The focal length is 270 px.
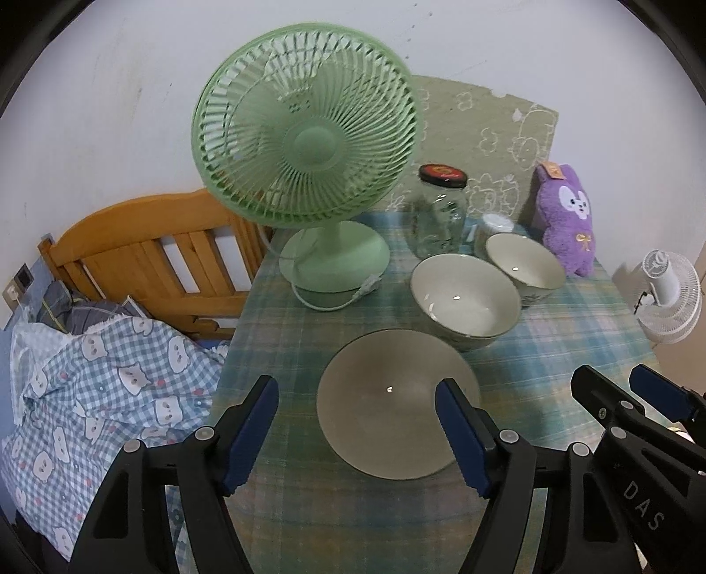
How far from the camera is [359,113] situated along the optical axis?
18.1cm

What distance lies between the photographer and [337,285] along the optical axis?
1.219 ft

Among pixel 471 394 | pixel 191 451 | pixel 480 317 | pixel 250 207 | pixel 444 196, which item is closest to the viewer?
pixel 191 451

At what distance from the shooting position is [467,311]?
12.20 inches

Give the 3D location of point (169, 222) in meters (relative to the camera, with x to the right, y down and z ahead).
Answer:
(-0.403, -0.184, 0.463)

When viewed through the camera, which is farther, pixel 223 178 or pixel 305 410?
pixel 305 410

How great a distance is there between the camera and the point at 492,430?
7.5 cm

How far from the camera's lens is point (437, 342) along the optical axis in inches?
8.77

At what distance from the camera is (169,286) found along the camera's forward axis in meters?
0.61

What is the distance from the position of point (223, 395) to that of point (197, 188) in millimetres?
411

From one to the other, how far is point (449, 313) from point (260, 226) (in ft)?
1.23

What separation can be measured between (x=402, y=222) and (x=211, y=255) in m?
0.42

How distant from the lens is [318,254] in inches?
15.74

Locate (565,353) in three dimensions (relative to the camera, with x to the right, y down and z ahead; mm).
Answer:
(286, 62, 286)

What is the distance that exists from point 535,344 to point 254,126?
39.7 centimetres

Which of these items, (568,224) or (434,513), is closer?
(434,513)

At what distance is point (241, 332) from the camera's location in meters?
0.33
